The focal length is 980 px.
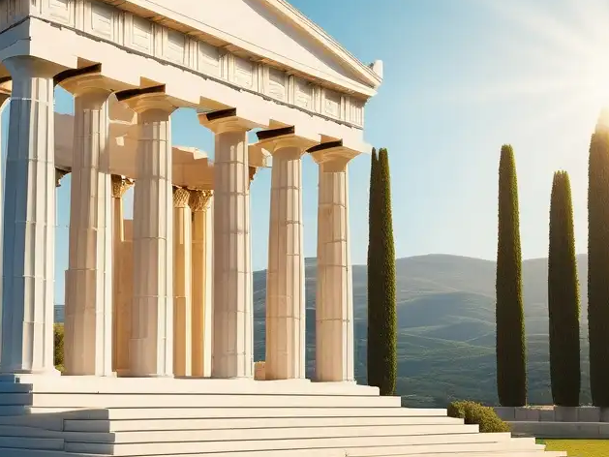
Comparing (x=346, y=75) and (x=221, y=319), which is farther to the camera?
(x=346, y=75)

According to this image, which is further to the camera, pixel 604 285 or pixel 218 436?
pixel 604 285

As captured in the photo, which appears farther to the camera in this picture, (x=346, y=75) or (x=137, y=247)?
(x=346, y=75)

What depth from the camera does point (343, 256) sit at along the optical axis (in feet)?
131

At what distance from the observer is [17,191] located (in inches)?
1093

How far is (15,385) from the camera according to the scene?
25778 mm

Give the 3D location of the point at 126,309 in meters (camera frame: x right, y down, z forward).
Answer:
(-7.57, 3.43, 41.17)

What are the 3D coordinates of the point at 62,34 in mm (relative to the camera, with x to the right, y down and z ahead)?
(-7266, -5828, 29236)

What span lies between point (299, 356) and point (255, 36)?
40.1ft

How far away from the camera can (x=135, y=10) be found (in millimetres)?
31497

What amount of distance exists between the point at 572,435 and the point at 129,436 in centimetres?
3239

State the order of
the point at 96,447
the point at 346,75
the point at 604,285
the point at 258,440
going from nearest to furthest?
the point at 96,447 → the point at 258,440 → the point at 346,75 → the point at 604,285

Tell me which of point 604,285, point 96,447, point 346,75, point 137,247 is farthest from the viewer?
point 604,285

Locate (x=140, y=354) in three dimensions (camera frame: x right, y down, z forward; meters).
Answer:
(-5.20, 4.02, 30.78)

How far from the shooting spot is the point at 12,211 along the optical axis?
91.1ft

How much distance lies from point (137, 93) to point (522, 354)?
3007cm

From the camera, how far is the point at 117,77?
30792 millimetres

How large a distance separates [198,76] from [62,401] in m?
13.1

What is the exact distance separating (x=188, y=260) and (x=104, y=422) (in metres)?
21.7

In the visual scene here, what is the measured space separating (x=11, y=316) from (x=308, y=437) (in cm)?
915

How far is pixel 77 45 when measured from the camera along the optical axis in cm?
2969

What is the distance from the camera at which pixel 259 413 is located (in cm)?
2841

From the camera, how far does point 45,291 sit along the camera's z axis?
2761cm
